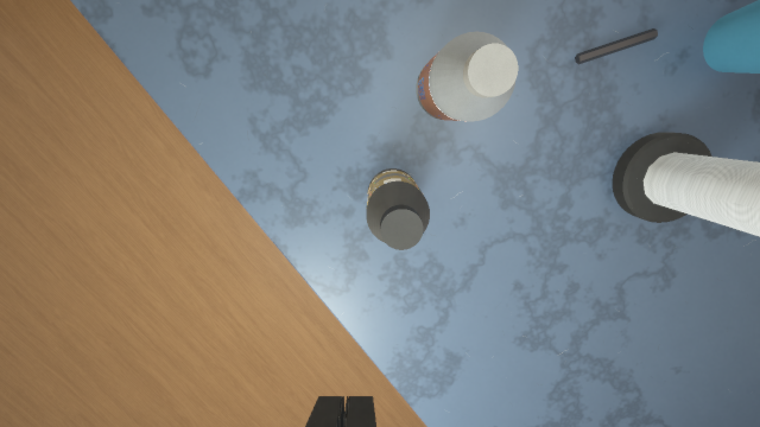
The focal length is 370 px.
| forward distance from the gripper tips along the gripper's axis to the bottle at x=397, y=215 | 13.0 cm. |
| wrist-cam end effector alignment to the bottle at x=397, y=215 | 2.5 cm to the right / 6.9 cm up. |
| the driver bit gripper-relative location | 23.3 cm to the right / 22.5 cm up / 21.6 cm forward. |
| TCP correction for the bottle at x=467, y=78 | 6.6 cm to the right / 15.2 cm up. |
